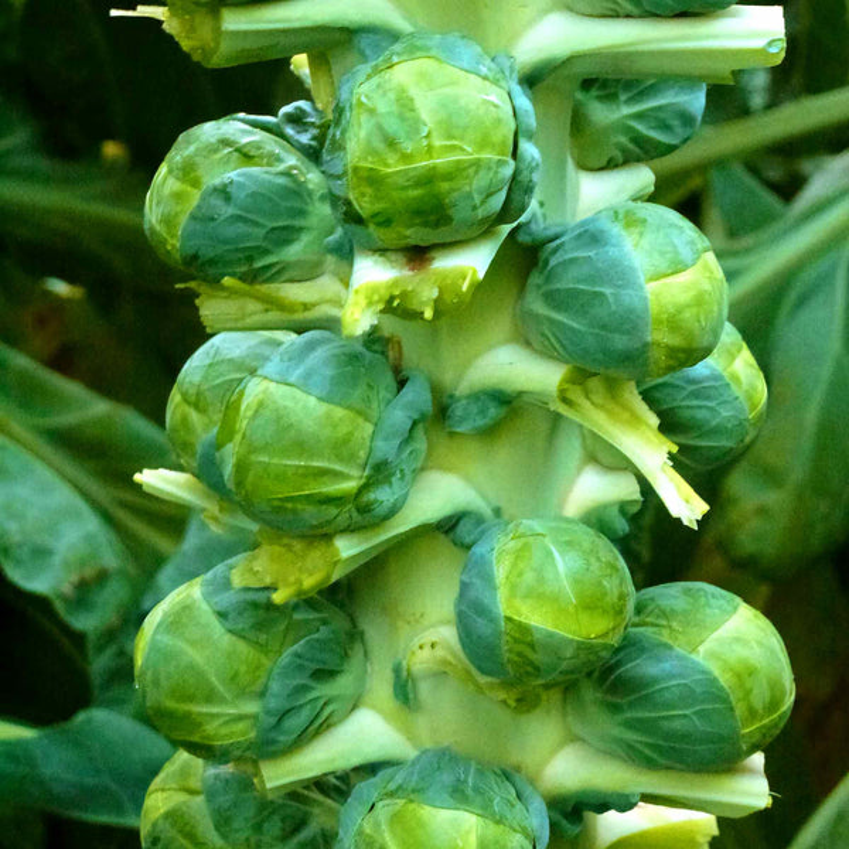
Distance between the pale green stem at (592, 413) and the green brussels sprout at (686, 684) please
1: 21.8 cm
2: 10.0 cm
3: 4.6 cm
3

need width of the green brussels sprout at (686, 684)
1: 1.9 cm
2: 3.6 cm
2

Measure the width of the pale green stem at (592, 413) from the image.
0.9 cm

